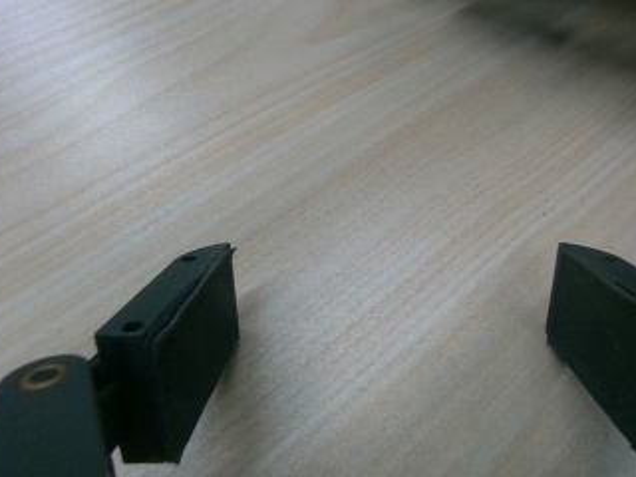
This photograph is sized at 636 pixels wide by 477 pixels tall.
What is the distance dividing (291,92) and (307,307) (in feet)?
0.25

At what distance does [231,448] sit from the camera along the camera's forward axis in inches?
3.74

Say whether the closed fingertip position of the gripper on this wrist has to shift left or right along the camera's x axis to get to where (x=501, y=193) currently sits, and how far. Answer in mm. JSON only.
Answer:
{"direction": "right", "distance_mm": 34}

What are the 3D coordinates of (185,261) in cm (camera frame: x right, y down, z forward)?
(-2.5, 0.4, 8.6)

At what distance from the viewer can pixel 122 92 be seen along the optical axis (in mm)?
152

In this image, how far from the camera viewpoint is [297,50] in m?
0.16

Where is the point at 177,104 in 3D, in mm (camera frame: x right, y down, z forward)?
(-46, -44, 148)

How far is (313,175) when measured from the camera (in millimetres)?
130

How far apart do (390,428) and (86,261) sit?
8.9 centimetres

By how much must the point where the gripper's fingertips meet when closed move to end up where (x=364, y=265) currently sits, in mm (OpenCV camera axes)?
(-8, 0, 2)

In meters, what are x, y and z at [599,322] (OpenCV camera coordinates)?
(0.049, 0.015, 0.071)

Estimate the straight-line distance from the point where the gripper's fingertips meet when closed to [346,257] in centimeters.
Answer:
1.4

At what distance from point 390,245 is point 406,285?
0.01 metres

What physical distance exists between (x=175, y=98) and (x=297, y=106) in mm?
41

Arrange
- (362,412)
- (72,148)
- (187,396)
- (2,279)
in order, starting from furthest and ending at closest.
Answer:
(72,148), (2,279), (362,412), (187,396)

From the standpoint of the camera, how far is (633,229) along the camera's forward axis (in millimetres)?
114

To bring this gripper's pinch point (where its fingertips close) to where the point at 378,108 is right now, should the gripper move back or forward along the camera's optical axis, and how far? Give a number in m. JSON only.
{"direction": "forward", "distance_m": 0.030}

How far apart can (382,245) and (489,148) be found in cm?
5.0

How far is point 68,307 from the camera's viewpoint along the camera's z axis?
114 mm

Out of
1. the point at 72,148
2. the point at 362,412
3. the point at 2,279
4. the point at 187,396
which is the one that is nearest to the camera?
the point at 187,396

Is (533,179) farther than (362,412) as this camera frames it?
Yes

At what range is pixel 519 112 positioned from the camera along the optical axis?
13.8 cm

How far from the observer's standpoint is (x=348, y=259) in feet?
0.38

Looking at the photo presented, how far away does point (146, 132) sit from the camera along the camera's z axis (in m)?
0.14

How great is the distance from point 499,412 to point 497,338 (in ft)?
0.06

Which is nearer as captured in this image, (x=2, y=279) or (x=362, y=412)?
(x=362, y=412)

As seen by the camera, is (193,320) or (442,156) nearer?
(193,320)
